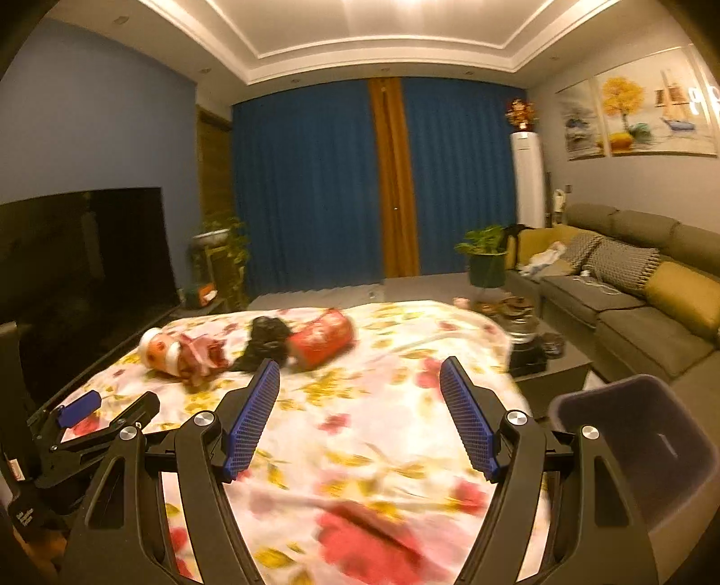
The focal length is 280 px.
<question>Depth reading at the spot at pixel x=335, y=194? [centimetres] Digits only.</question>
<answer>292</answer>
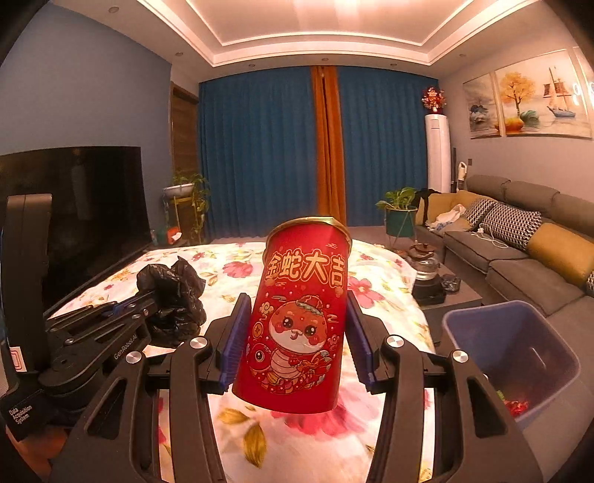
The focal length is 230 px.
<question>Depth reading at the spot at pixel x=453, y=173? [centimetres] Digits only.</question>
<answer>261</answer>
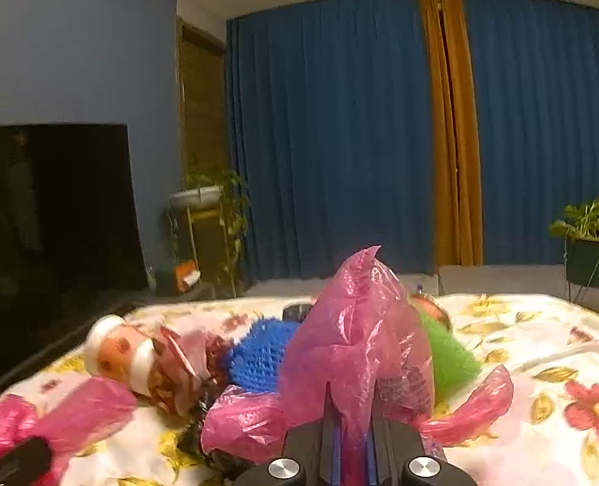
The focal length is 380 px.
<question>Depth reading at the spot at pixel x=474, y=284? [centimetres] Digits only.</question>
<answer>138</answer>
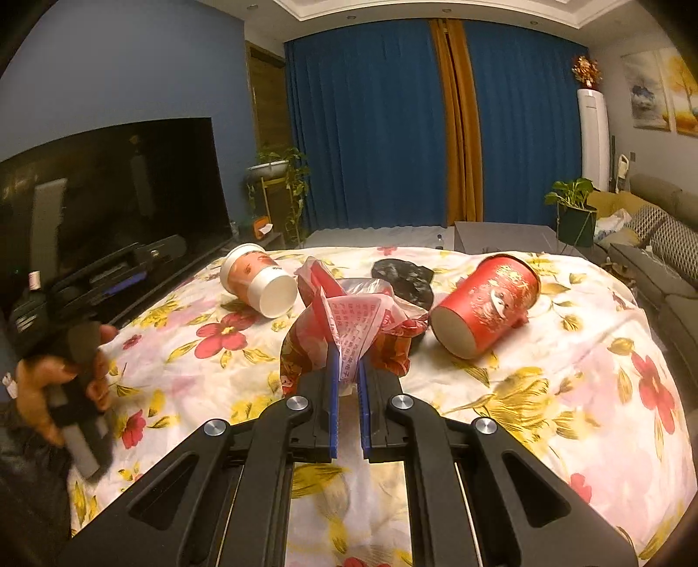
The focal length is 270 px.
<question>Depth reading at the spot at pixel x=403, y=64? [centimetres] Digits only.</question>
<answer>206</answer>
